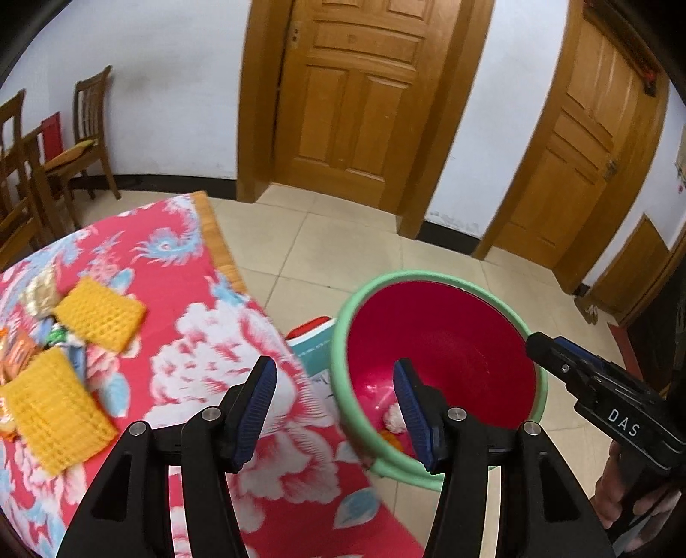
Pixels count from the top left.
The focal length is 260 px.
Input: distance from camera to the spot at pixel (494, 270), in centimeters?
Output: 132.4 centimeters from the camera.
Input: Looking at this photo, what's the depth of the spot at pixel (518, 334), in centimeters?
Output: The camera is 27.3 centimeters from the spot at pixel (518, 334).
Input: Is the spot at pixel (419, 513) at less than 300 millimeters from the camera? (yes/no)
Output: no
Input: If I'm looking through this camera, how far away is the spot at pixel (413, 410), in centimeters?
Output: It's roughly 8.6 centimeters from the lens.
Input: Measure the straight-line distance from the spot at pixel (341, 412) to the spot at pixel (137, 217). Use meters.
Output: approx 0.359 meters
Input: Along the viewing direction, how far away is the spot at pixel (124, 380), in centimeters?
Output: 15.0 centimeters, roughly.
